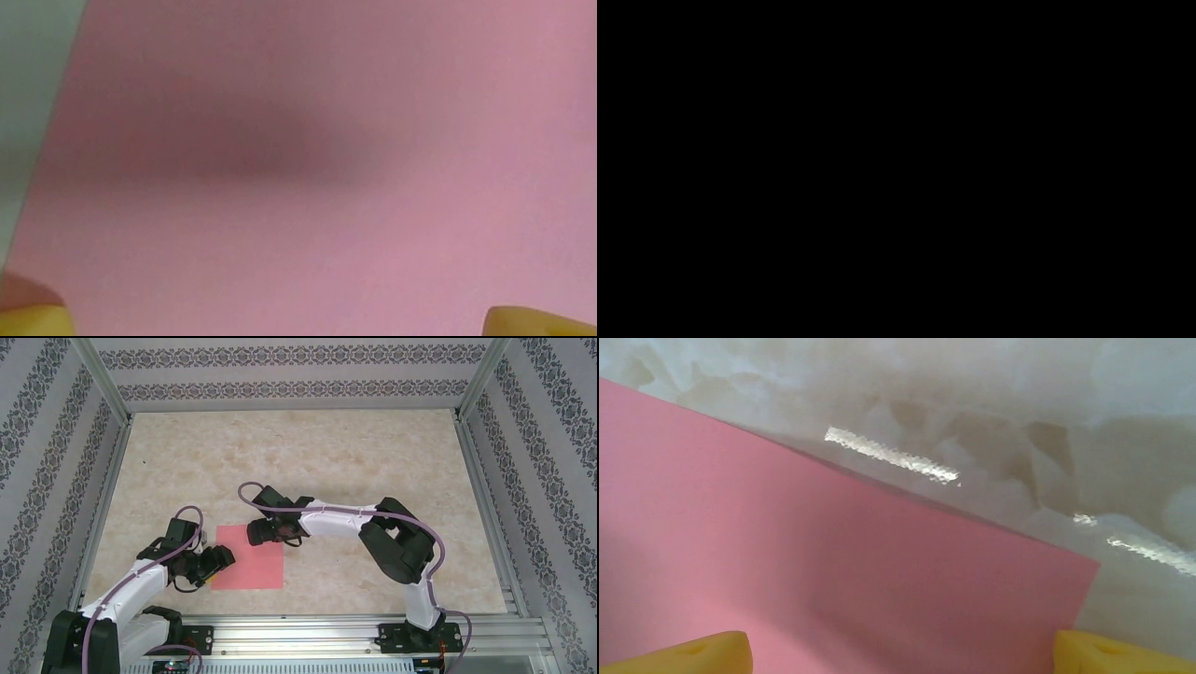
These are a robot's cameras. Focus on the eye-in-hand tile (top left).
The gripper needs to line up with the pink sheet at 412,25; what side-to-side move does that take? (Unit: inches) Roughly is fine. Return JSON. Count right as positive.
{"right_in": 1}

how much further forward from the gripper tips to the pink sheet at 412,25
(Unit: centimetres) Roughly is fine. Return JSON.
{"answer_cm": 4}

